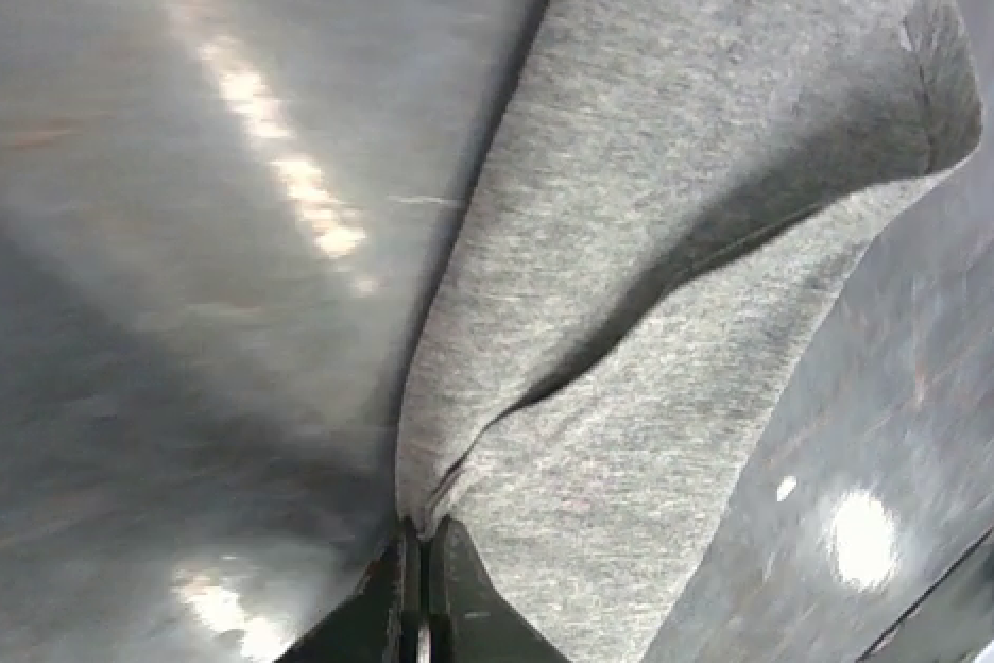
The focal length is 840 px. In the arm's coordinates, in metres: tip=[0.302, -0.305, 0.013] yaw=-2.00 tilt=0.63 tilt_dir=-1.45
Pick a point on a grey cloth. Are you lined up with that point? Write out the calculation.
Grey cloth: at (746, 90)
Where the gripper would land if it went straight down: (418, 525)
Error right in the image: about 0.061 m
Error up in the image: about 0.070 m
Image right, in the arm's axes = (cos(yaw), sin(yaw)) = (cos(-2.00), sin(-2.00)) = (-0.416, -0.909)
Image up, in the arm's axes = (-sin(yaw), cos(yaw)) = (0.909, -0.416)
Move = error right * image right + error up * image up = 0.061 * (-0.416, -0.909) + 0.070 * (0.909, -0.416) = (0.038, -0.085) m
Goal = tip + move = (0.302, -0.305) + (0.038, -0.085) = (0.340, -0.390) m
Distance to move = sqrt(0.038^2 + (-0.085)^2) = 0.093 m
Lined up (within 0.02 m)? 0.093 >= 0.02, so no
